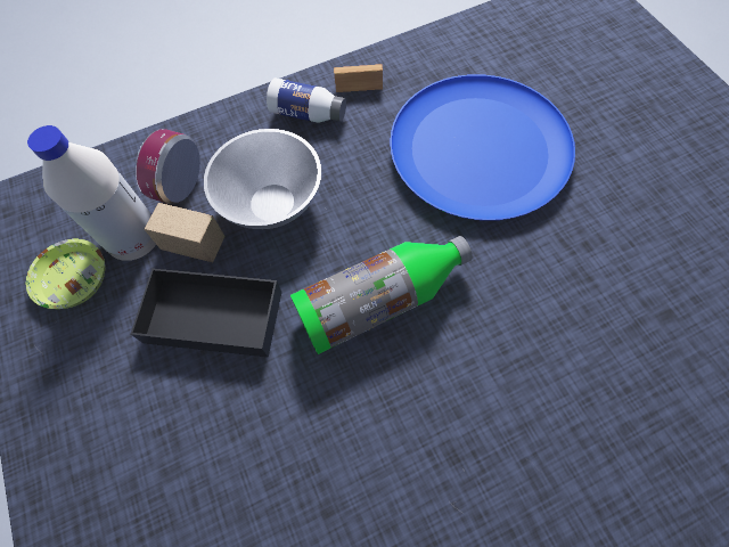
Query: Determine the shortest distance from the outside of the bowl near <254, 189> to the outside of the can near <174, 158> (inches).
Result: 1.4 in.
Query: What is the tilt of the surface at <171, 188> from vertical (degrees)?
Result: 0°.
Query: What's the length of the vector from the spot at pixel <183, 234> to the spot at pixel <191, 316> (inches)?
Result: 3.6 in.
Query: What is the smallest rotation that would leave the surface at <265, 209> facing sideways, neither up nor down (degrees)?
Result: 90°.
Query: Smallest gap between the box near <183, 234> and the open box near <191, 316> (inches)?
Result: 1.1 in.
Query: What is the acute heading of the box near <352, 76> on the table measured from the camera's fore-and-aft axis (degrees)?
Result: 89°.
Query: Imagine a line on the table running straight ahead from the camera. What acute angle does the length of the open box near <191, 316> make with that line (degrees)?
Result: 79°.
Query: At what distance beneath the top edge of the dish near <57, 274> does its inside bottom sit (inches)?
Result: 0.5 in.
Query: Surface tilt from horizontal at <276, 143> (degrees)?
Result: 66°.
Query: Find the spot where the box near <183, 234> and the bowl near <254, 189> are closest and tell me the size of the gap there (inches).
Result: 0.3 in.
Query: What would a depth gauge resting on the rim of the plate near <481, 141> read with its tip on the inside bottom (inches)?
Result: 0.6 in.
